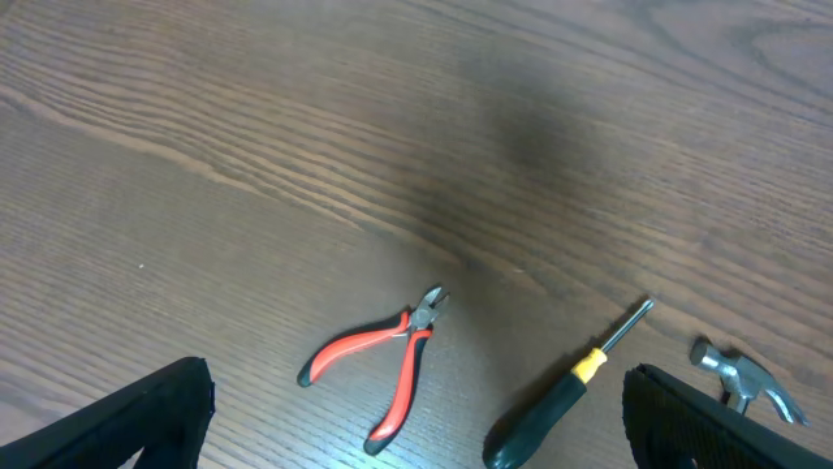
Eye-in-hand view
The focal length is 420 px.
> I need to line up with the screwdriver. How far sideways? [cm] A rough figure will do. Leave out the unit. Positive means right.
6
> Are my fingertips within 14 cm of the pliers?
No
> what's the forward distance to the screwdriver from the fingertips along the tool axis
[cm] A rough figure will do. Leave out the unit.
10
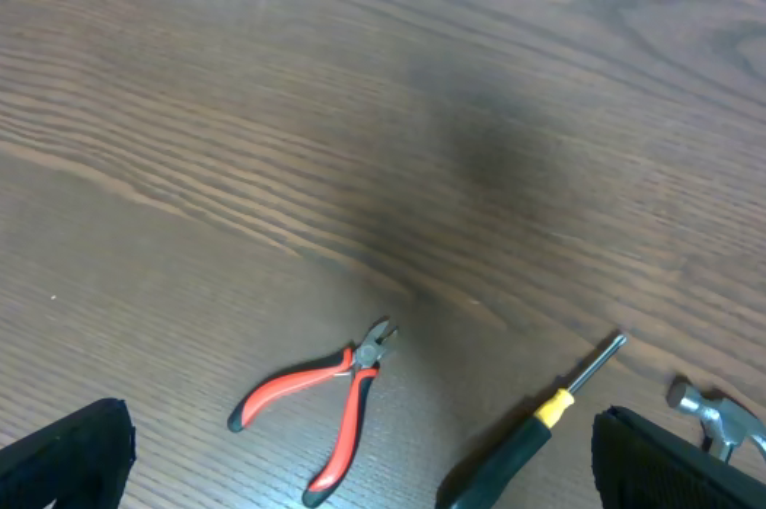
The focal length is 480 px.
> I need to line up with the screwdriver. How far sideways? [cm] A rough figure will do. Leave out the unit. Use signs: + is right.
6
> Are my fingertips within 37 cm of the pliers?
Yes
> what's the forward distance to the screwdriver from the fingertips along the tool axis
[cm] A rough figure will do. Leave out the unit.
10
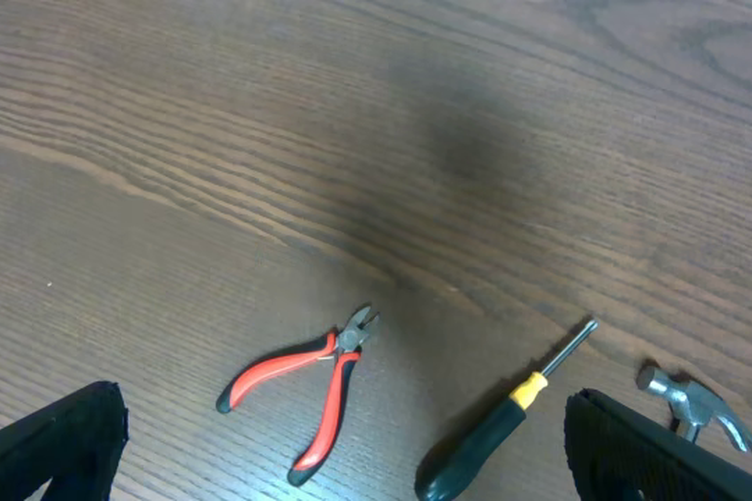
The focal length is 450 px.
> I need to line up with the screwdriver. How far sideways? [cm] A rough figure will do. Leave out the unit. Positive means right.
6
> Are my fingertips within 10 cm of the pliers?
No
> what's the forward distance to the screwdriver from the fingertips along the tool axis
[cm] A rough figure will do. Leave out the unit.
10
